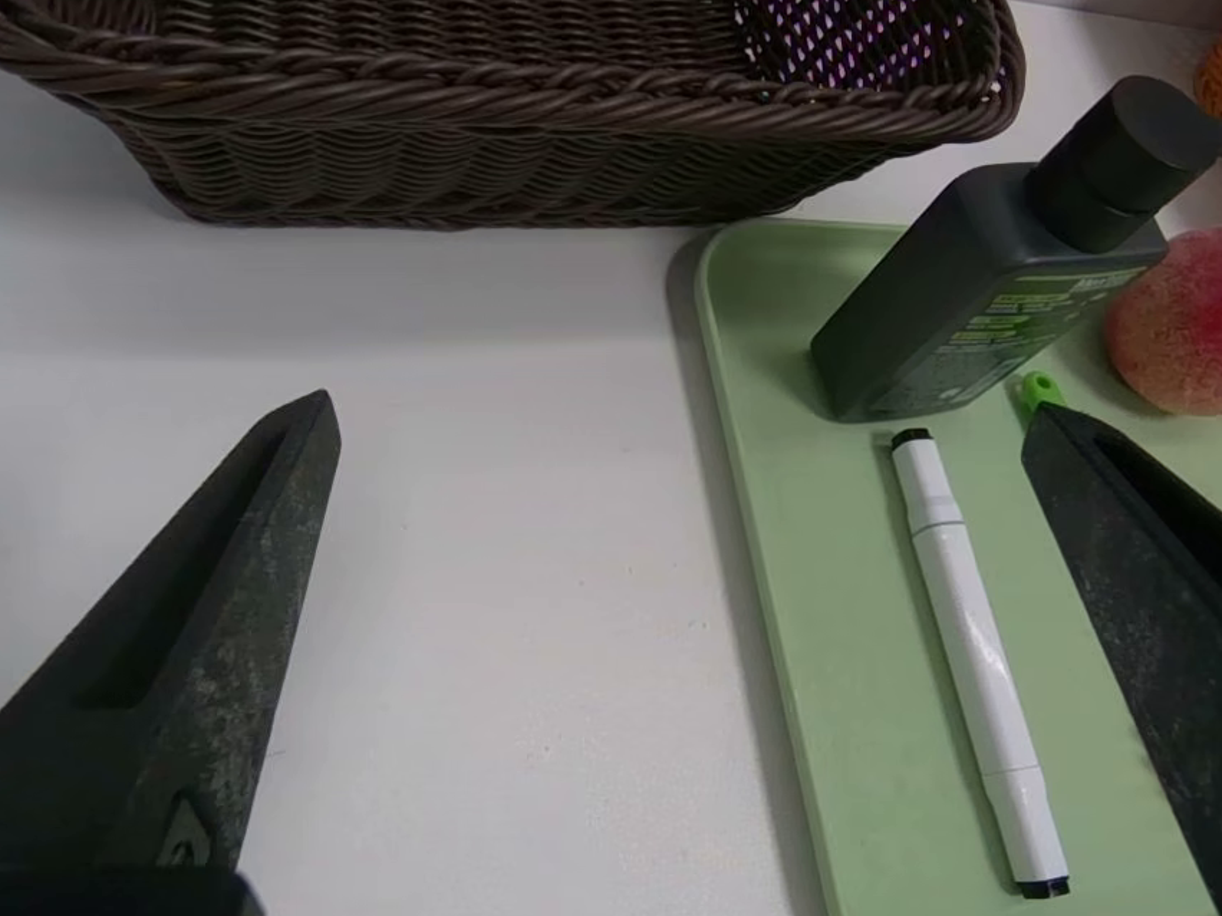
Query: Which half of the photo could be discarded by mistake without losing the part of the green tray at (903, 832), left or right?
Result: left
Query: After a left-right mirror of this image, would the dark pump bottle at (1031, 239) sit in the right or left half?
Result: left
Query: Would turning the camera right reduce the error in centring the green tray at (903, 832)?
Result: yes
